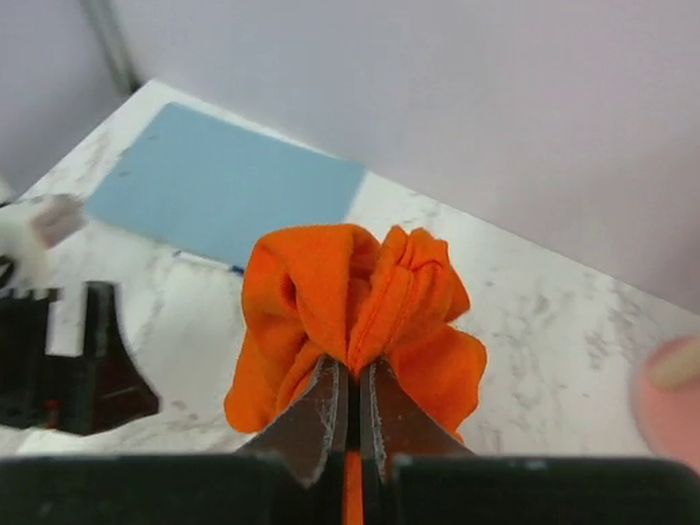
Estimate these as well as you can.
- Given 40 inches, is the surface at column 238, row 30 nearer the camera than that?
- yes
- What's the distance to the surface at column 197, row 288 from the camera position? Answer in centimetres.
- Close to 63.3 centimetres.
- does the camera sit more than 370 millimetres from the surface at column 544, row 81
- yes
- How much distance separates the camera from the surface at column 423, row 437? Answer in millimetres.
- Close to 83 millimetres.
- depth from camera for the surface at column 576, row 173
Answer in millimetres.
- Approximately 580 millimetres.
